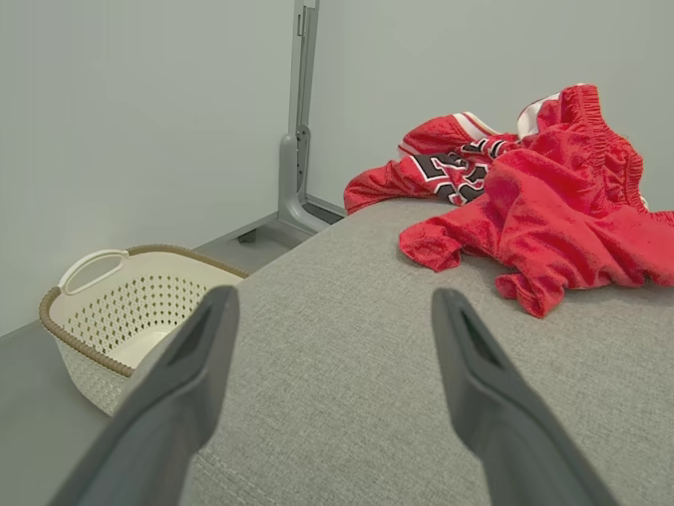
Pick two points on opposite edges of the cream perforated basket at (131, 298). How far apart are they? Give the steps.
Physical size: about 24.1 cm
Opposite edges: (65, 365), (181, 248)
Apparent size = sqrt((181 - 65)^2 + (365 - 248)^2) = 165 px
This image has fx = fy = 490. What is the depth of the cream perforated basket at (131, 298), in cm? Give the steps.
Depth = focal length * physical size / apparent size = 490 * 24.1 / 165 = 71.6 cm
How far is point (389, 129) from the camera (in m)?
0.973
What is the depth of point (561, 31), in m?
0.733
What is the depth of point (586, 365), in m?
0.287
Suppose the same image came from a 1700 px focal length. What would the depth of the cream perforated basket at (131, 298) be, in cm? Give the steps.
Depth = focal length * physical size / apparent size = 1700 * 24.1 / 165 = 248.3 cm
